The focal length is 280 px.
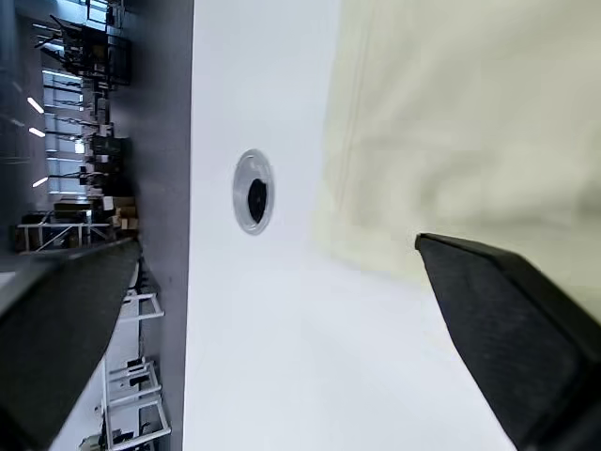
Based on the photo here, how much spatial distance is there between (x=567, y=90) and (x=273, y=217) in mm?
182

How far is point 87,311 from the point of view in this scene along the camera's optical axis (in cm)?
7.0

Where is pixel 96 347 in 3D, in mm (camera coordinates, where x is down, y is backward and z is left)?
(28, -73, 53)

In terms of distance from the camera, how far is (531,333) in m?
0.052

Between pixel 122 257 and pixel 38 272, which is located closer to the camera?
pixel 38 272

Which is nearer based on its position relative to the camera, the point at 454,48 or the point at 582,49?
the point at 582,49

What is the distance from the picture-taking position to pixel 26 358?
5.2 cm

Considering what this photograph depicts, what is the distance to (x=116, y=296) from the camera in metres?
0.083

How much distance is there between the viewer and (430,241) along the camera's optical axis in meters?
0.092

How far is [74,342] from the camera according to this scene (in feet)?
0.214

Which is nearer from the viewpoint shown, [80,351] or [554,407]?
[554,407]

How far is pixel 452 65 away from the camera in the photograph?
0.322 feet

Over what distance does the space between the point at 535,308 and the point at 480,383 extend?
2.8cm

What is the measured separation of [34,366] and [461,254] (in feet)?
0.307

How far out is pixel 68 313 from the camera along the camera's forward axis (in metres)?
0.063

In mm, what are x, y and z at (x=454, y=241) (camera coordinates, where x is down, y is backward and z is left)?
(1, -84, -46)

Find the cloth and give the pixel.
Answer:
(470, 114)

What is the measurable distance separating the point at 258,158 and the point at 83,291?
195 millimetres
